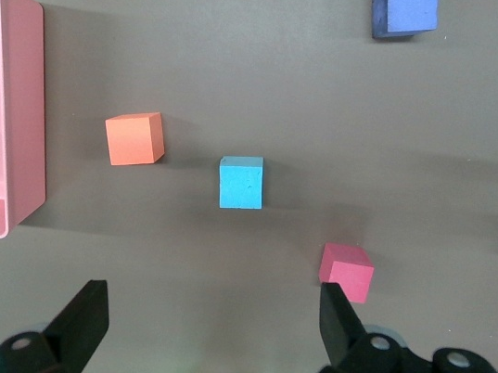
Say how far the tool tip is from the blue block at (405, 4). (in cm) Roughly is fine. Number only.
42
